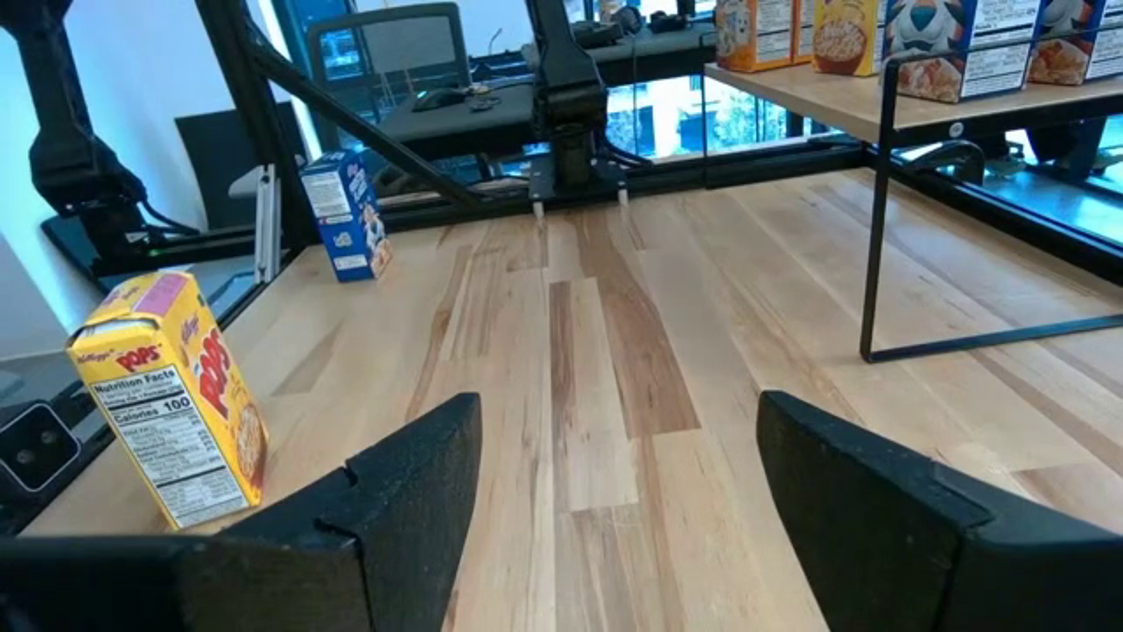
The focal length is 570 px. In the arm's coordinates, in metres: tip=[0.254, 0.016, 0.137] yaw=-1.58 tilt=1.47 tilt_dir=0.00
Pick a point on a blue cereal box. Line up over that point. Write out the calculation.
Blue cereal box: at (1078, 58)
Where the gripper would land: below the image
Offset right in the image ~ 0.275 m
Offset up in the image ~ 0.258 m
Image right, in the arm's axes = (cos(yaw), sin(yaw)) = (cos(-1.58), sin(-1.58)) = (-0.009, -1.000)
Image up, in the arm's axes = (-sin(yaw), cos(yaw)) = (1.000, -0.009)
Move = offset right * image right + offset up * image up = 0.275 * (-0.009, -1.000) + 0.258 * (1.000, -0.009) = (0.256, -0.277) m
Goal = tip + move = (0.254, 0.016) + (0.256, -0.277) = (0.510, -0.261) m
Length of the move = sqrt(0.256**2 + (-0.277)**2) = 0.377 m
Lined up before the move (within 0.02 m)? 0.377 >= 0.02, so no
